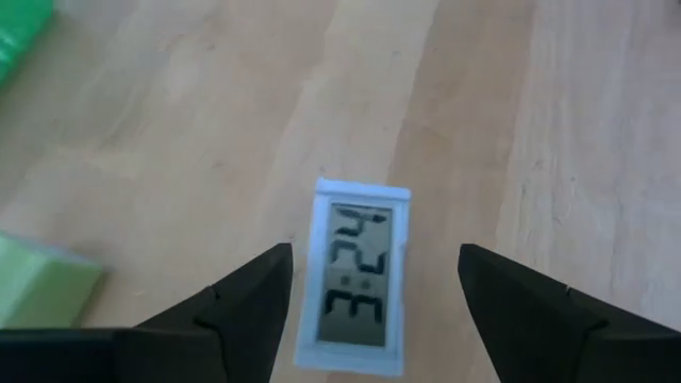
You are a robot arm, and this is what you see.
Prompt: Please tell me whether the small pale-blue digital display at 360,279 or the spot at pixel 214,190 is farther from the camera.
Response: spot at pixel 214,190

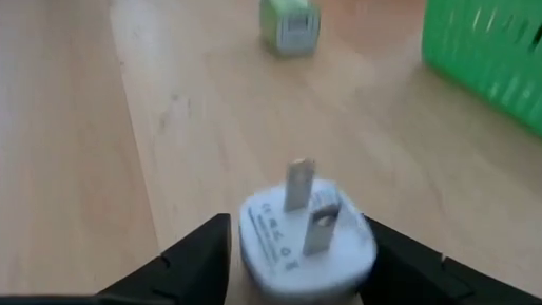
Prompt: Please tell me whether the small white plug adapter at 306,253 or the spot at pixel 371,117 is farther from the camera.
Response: spot at pixel 371,117

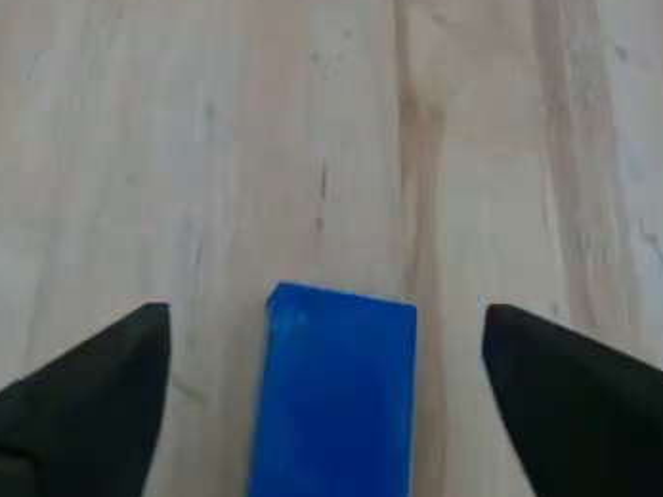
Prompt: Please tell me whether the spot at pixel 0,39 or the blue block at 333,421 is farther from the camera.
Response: spot at pixel 0,39

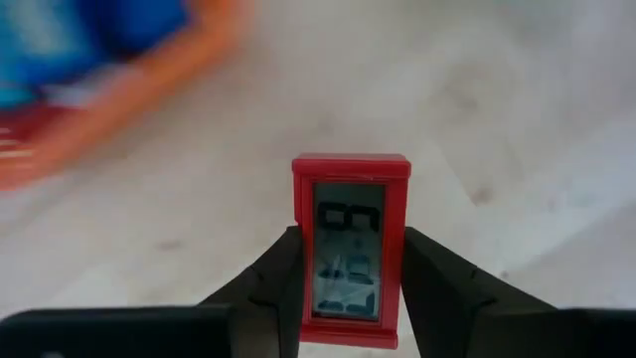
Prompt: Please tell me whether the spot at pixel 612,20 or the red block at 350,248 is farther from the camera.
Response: spot at pixel 612,20

